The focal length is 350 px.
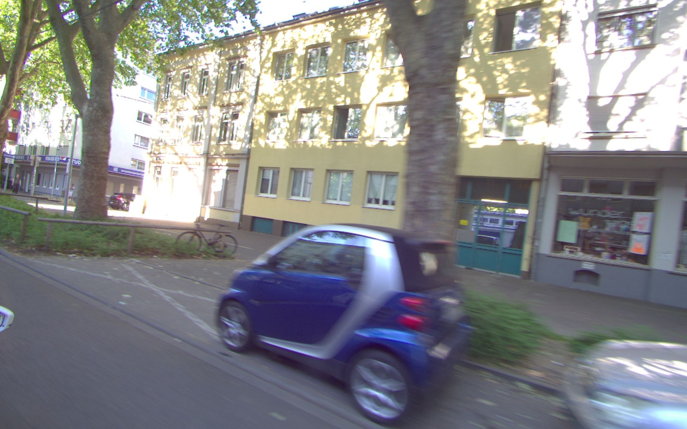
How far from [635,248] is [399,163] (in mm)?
9688

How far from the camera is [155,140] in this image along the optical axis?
28.9 m

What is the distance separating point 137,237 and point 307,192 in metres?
11.6

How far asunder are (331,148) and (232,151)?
812 centimetres

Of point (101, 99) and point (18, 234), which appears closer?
point (18, 234)

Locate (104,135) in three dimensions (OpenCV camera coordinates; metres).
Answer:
(-7.73, -2.74, 11.33)

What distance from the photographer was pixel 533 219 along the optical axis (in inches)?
556

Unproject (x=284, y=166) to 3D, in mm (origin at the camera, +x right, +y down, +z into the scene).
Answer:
(-3617, -3347, 21070)

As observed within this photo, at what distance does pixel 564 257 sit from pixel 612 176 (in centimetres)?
327

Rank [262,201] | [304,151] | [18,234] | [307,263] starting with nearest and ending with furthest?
[307,263]
[18,234]
[304,151]
[262,201]

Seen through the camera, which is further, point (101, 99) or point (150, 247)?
point (101, 99)

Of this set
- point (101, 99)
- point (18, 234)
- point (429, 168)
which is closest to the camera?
point (429, 168)

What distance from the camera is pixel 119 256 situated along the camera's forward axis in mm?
8579

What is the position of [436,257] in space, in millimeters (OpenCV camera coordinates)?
(846, 299, 3271)

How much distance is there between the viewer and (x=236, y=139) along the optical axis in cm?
2363

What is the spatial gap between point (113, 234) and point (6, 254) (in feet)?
8.47

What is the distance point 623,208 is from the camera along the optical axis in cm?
1711

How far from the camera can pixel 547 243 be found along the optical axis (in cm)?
1382

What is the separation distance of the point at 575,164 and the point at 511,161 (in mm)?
2265

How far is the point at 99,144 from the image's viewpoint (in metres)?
11.3

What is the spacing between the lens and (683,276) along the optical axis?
37.8 feet

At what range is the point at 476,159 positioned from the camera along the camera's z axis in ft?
50.2

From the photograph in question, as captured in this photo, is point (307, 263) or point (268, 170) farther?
point (268, 170)
